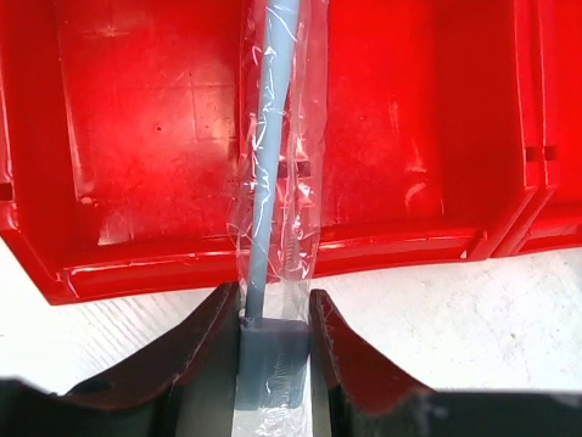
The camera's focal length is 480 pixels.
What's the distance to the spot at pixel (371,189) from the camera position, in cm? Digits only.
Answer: 29.2
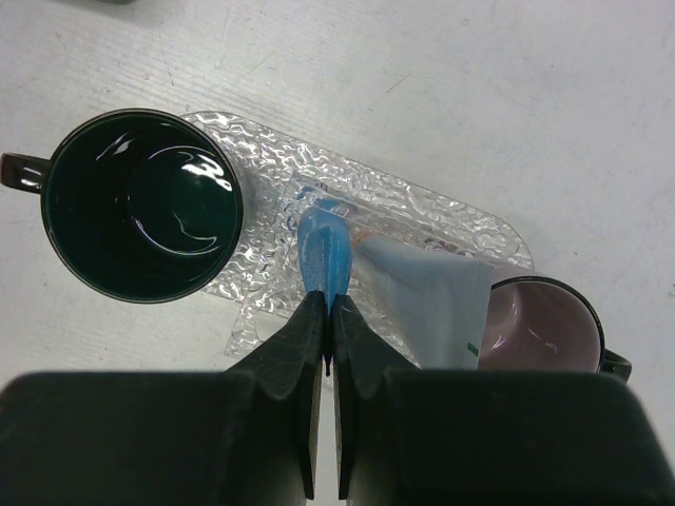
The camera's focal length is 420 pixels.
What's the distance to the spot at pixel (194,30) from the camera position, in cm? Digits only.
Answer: 25.6
